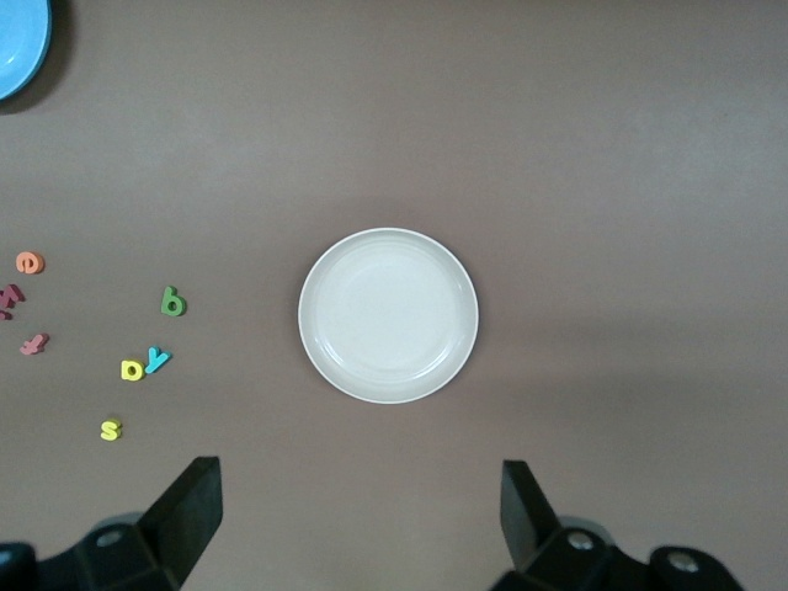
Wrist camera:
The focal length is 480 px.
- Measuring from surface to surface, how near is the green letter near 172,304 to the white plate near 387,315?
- approx. 0.14 meters
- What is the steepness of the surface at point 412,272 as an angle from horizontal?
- approx. 3°
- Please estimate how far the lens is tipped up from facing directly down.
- approx. 9°
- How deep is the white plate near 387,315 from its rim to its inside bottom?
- approx. 0.02 meters
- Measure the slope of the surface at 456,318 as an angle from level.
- approx. 26°
